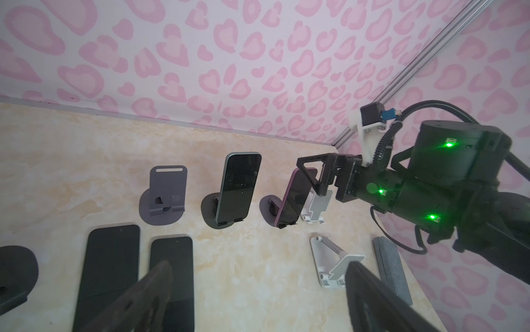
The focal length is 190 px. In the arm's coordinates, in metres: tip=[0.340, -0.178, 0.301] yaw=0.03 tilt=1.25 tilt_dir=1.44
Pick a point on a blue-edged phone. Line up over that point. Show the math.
Blue-edged phone: pixel (238, 187)
Going straight down, the gripper lands at: (175, 324)
Error right in the image ≈ 0.046 m
Error up in the image ≈ 0.182 m
Image right, in the arm's axes = (cos(yaw), sin(yaw)) = (cos(0.03), sin(0.03)) = (1.000, 0.030)
Image up, in the arm's axes = (-sin(yaw), cos(yaw)) = (-0.030, 1.000)
Move = error right × image right + error up × image up = 0.046 × (1.000, 0.030) + 0.182 × (-0.030, 1.000) = (0.041, 0.183) m
New position = tip + move = (0.340, -0.178) + (0.041, 0.183) = (0.381, 0.005) m
Distance to move = √(0.041² + 0.183²) = 0.188 m
Already lined up (within 0.02 m)? 0.188 ≥ 0.02, so no
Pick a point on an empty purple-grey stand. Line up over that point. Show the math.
Empty purple-grey stand: pixel (166, 195)
Going straight down, the gripper lands at: (175, 324)
Error right in the image ≈ -0.068 m
Error up in the image ≈ 0.161 m
Image right, in the arm's axes = (cos(yaw), sin(yaw)) = (cos(0.03), sin(0.03)) = (1.000, 0.030)
Image up, in the arm's axes = (-sin(yaw), cos(yaw)) = (-0.030, 1.000)
Move = error right × image right + error up × image up = -0.068 × (1.000, 0.030) + 0.161 × (-0.030, 1.000) = (-0.073, 0.159) m
New position = tip + move = (0.340, -0.178) + (-0.073, 0.159) = (0.267, -0.019) m
Distance to move = √((-0.073)² + 0.159²) = 0.175 m
Already lined up (within 0.02 m)? 0.175 ≥ 0.02, so no
